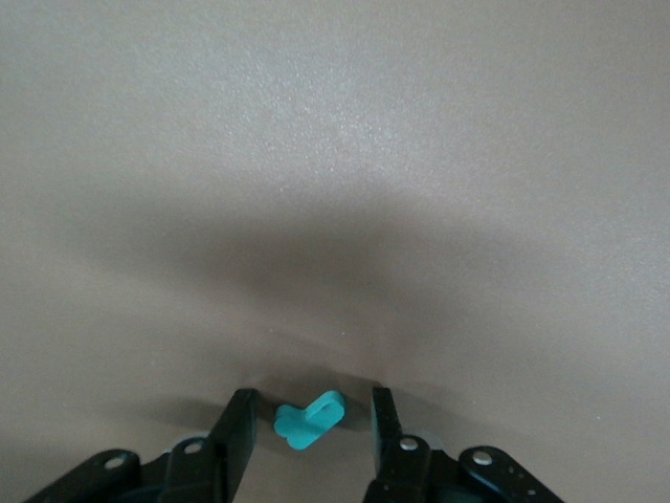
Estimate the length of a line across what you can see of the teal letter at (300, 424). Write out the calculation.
True span: about 2.7 cm
Edges: (275, 432), (345, 411)
Span in pixels = sqrt((345 - 275)^2 + (432 - 411)^2) = 73 px
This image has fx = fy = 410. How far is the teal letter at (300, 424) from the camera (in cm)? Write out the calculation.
Distance = focal length * true span / span in pixels = 410 * 2.7 / 73 = 15.2 cm
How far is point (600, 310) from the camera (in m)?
0.155
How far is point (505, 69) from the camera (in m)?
0.138
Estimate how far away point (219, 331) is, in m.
0.150
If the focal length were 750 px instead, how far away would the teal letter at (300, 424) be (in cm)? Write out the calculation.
Distance = focal length * true span / span in pixels = 750 * 2.7 / 73 = 27.7 cm
